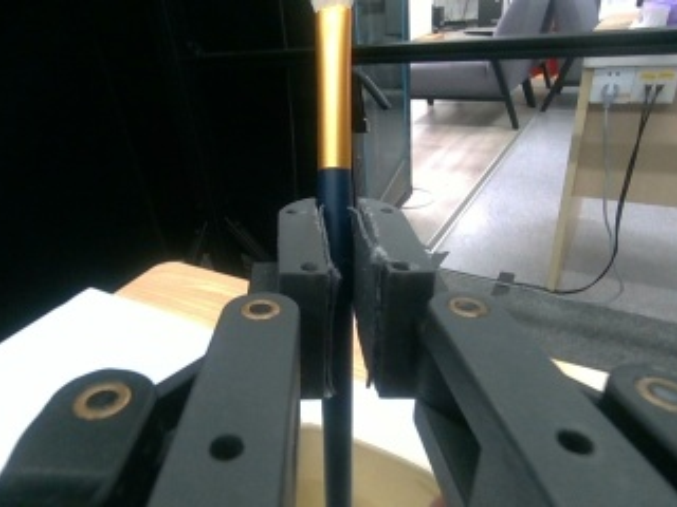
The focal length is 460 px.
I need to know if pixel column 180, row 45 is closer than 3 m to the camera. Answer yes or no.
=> yes
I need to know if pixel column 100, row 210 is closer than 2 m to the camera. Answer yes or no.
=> yes
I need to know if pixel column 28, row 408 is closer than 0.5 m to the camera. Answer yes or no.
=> yes
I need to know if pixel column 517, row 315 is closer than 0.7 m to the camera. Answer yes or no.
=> no
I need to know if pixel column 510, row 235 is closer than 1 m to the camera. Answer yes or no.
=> no
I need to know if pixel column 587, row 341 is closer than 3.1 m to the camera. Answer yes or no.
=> yes
